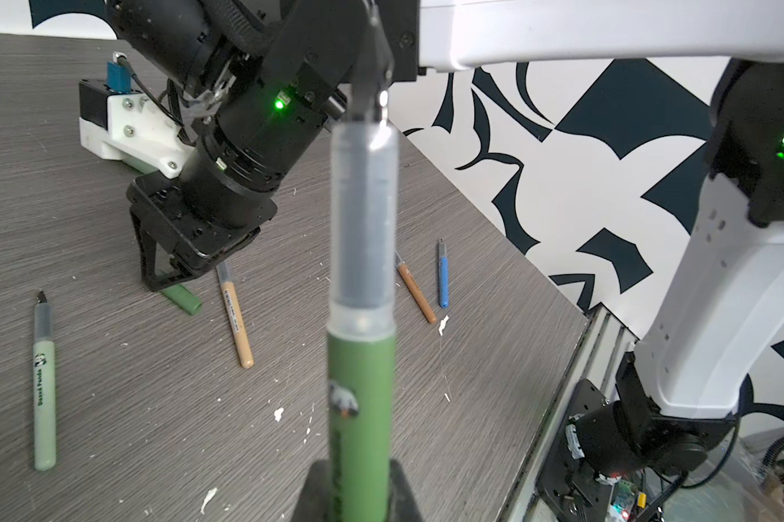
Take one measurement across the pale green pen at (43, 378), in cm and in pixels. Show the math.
True span ≈ 12.3 cm
Endpoints: (43, 291), (45, 470)
Span in the image = √((45 − 43)² + (470 − 291)²) = 179 px
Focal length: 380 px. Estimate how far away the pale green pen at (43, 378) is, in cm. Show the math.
Depth = focal length × true span / span in the image = 380 × 12.3 / 179 = 26.1 cm
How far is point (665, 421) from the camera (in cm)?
34.2
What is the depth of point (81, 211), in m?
0.35
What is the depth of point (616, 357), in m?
0.59
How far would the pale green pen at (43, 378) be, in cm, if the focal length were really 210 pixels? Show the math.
Depth = focal length × true span / span in the image = 210 × 12.3 / 179 = 14.4 cm
